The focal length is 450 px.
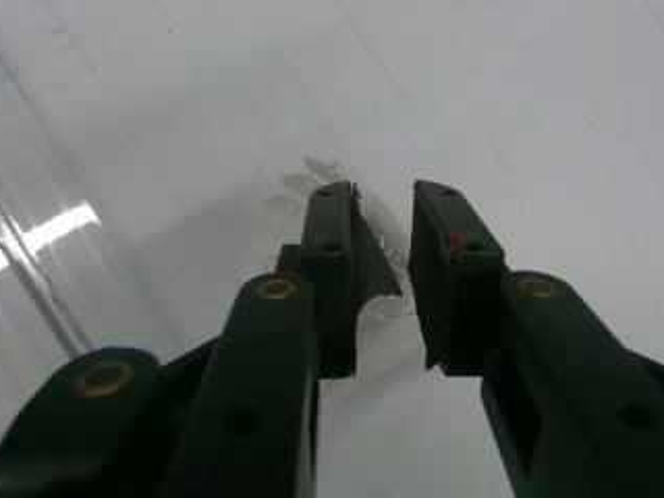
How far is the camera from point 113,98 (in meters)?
0.16

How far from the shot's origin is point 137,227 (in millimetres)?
158

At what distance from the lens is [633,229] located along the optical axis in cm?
17.5

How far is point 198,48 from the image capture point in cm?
16.8

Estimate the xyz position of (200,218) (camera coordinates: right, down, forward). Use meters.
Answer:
(-0.046, -0.011, 0.161)

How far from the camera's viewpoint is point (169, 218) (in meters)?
0.16

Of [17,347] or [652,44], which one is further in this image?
[652,44]

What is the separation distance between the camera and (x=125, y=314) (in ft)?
0.51

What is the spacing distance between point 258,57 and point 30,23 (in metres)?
0.08

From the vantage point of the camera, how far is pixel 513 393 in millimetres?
74

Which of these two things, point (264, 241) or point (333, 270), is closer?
point (333, 270)

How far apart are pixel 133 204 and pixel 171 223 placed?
1.4 centimetres

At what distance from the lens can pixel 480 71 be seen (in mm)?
177

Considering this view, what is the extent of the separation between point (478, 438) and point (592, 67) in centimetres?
15.8

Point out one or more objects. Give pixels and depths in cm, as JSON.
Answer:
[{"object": "white shuttlecock", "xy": [389, 324], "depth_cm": 16.2}]

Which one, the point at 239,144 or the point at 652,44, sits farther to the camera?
the point at 652,44

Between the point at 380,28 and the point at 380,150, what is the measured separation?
0.05 metres

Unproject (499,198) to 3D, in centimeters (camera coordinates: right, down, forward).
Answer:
(6.5, -2.0, 17.1)
